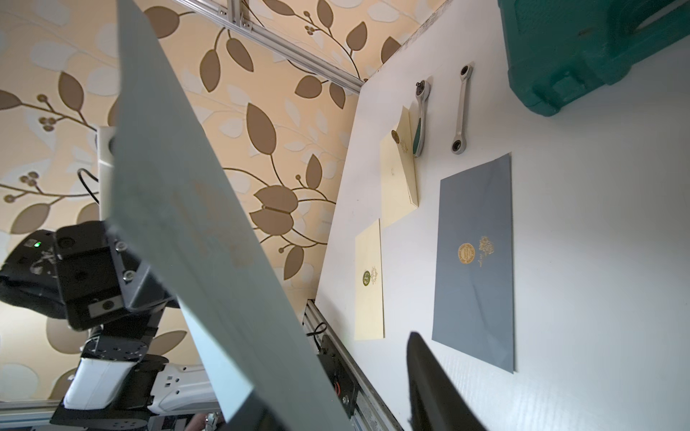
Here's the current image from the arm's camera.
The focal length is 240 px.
**Depth to the spot at pixel [173, 376], please. [inches] Answer in a sentence.**
By my estimate, the spot at pixel [173, 376] is 17.5 in from the camera.

**Does the spot at pixel [260, 401] lie beyond 5.6 in of the camera?**
No.

**Depth of the spot at pixel [345, 261] from the viewer in inches? Answer in a sentence.**
The spot at pixel [345, 261] is at a depth of 25.3 in.

**Check: the spot at pixel [409, 325] nearer than 7 in to camera?**
No.

